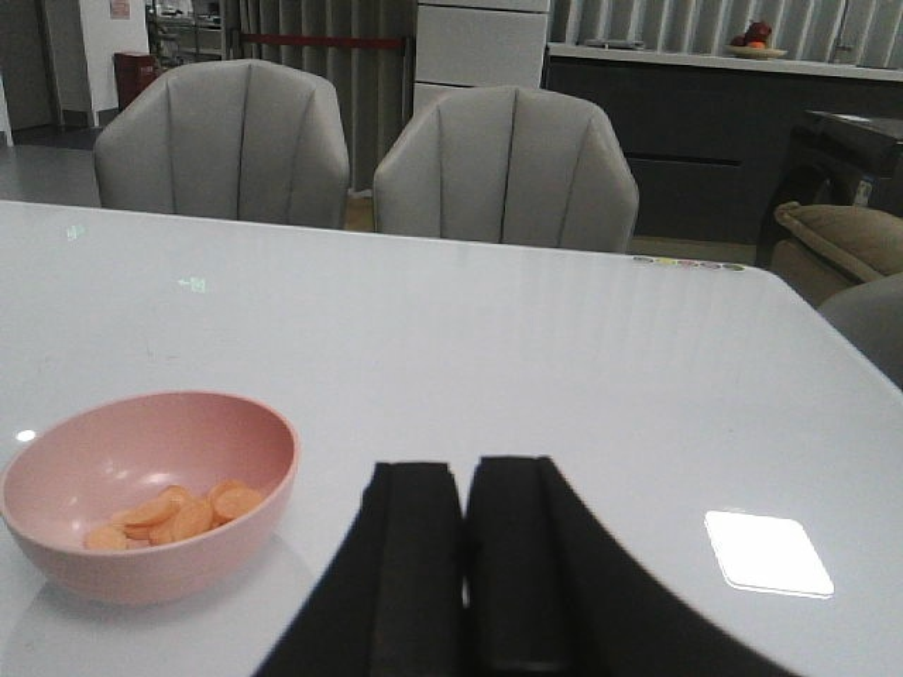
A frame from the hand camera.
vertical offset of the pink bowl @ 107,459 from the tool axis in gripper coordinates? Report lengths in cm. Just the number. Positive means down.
13.1

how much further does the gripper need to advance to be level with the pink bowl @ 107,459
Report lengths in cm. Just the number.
22.9

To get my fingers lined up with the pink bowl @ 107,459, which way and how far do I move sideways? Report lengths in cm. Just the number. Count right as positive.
-18.8

